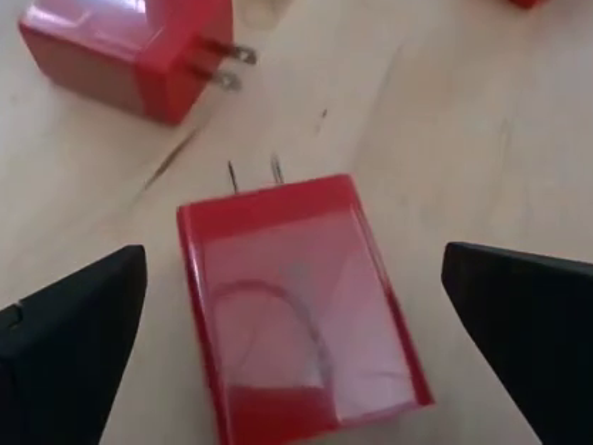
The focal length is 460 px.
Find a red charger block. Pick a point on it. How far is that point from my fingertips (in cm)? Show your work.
Where the fingertips would meet: at (302, 266), depth ≈ 10.9 cm
Red charger block: at (313, 371), depth ≈ 9.6 cm
Forward = object depth − fingertip depth = 9.6 − 10.9 = -1.3 cm
Right of the fingertips ≈ 0.1 cm
Down from the fingertips ≈ 2.0 cm
Distance = √(forward² + right² + down²) = √((-1.3)² + 0.1² + 2.0²) = 2.4 cm
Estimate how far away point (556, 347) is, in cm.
7.2
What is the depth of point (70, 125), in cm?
16.1
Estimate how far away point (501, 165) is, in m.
0.15
